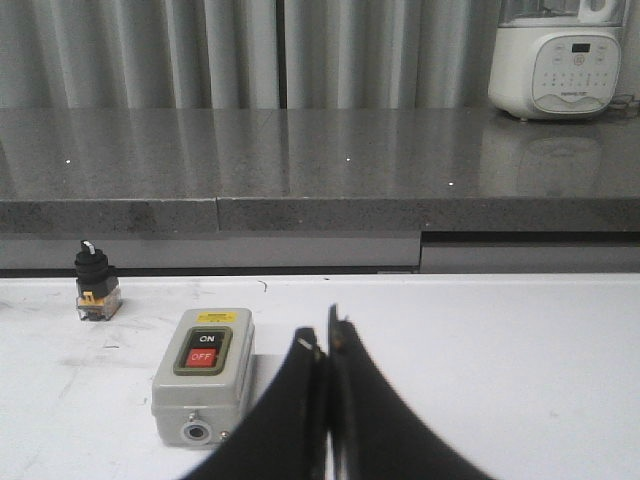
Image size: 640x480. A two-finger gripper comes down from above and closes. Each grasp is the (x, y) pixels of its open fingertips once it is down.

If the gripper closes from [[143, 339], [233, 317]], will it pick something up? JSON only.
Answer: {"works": false, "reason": "misses"}

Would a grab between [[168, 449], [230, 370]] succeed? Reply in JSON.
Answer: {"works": false, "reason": "finger_hits_object"}

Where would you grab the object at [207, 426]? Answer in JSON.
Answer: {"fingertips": [[150, 389], [263, 380]]}

